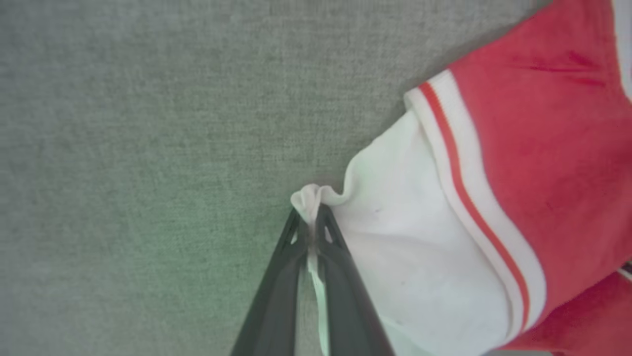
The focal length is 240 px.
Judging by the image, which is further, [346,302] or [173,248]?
[173,248]

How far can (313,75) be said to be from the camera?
0.08 m

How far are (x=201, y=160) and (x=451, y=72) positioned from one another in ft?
0.30

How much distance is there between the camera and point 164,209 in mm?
89

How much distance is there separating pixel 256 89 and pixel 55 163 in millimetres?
75

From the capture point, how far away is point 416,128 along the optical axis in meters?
0.09

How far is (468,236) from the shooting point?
0.10m

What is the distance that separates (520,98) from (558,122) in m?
0.02

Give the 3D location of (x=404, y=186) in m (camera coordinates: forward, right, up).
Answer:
(0.091, 0.033, -0.006)

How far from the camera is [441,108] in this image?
84 mm

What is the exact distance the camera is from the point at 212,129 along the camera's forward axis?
3.20 inches

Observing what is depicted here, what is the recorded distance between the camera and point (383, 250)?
0.314 ft

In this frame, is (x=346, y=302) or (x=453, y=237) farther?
(x=453, y=237)

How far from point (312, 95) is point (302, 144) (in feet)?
0.06

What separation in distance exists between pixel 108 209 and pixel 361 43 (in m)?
0.11

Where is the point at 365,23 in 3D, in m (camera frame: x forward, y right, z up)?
(0.076, 0.016, 0.047)

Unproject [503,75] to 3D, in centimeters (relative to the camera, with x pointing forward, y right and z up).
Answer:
(8.4, 6.7, 3.4)

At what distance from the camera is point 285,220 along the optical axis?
96mm

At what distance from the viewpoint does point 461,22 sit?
7.8cm

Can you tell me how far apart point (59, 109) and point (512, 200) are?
17.0cm

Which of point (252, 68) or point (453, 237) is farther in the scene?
point (453, 237)
